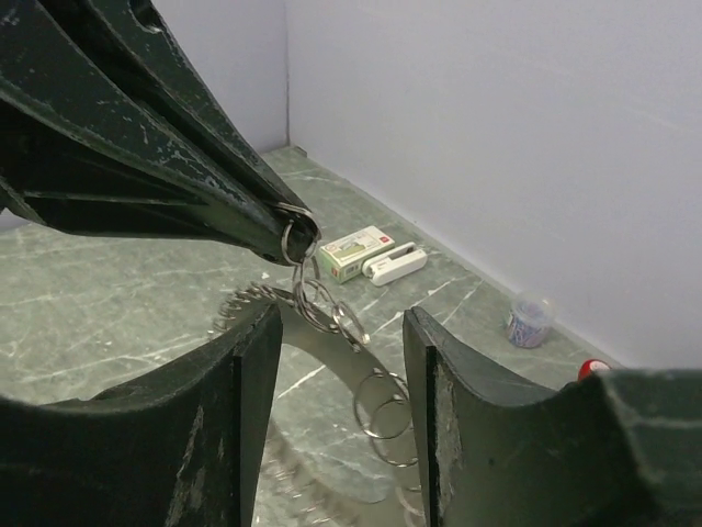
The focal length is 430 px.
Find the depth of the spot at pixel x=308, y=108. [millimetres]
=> approximately 900 mm
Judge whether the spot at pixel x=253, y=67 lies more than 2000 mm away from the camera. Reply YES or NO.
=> NO
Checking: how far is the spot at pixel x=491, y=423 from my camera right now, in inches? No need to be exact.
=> approximately 2 in
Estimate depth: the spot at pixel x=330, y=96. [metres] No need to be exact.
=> approximately 0.83 m
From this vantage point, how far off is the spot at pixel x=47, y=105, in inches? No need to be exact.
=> approximately 3 in
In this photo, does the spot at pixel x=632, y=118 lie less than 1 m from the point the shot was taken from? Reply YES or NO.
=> YES
